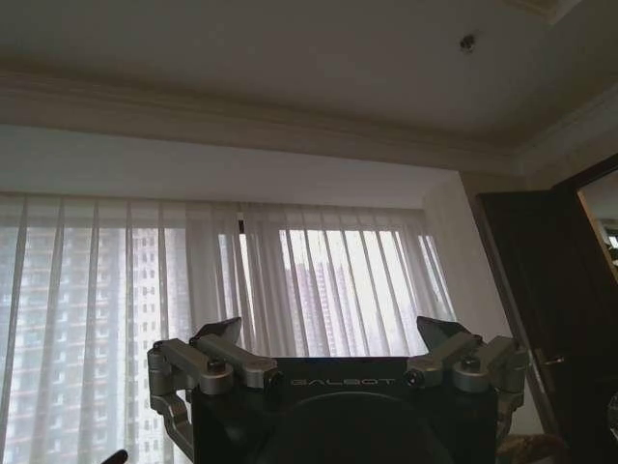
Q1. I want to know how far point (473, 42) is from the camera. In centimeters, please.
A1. About 183.5 cm from the camera.

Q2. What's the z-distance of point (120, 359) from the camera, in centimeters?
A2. I'd say 215.3 cm.

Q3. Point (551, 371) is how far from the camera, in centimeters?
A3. Close to 210.2 cm.

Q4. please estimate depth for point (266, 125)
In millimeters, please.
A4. That's 2087 mm.

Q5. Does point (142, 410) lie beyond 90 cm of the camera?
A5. yes

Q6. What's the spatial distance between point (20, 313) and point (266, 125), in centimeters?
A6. They're about 167.8 cm apart.

